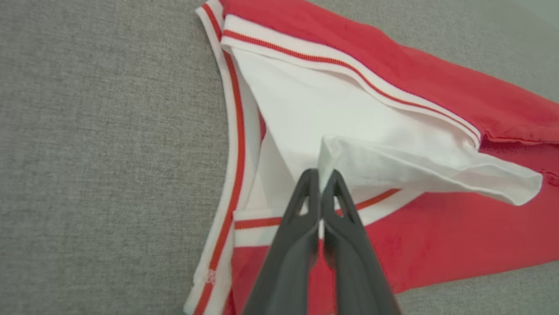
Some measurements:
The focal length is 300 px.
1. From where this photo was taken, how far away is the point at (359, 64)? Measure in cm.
roughly 17.9 cm
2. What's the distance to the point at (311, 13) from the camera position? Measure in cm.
roughly 17.7 cm
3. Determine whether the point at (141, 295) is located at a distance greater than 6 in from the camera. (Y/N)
N
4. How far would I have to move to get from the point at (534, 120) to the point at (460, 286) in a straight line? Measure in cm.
roughly 17.6 cm
